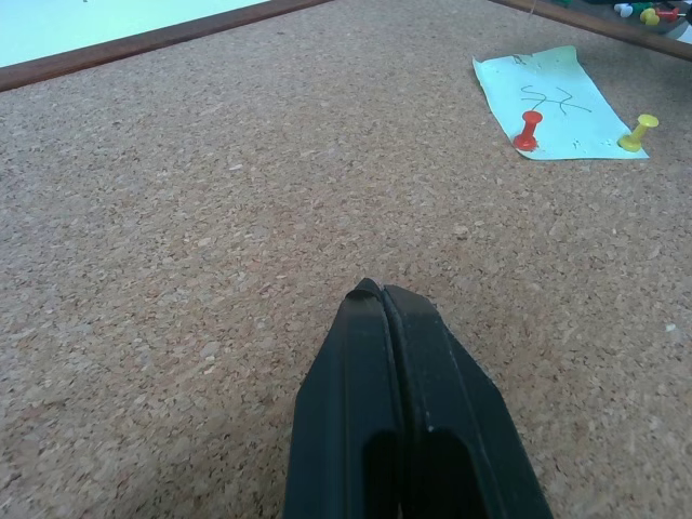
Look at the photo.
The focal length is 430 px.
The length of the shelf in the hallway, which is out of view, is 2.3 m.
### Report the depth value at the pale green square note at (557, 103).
185 millimeters

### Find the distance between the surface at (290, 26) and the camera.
230 millimeters

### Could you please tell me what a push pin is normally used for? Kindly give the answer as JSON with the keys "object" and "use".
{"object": "push pin", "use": "fastening paper or notes to a board"}

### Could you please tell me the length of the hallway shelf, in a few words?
It is 2.3 m.

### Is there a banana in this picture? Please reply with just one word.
No

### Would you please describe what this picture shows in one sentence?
A dark gripper points across a speckled cork surface towards a pale green note held by a red push pin and a yellow one.

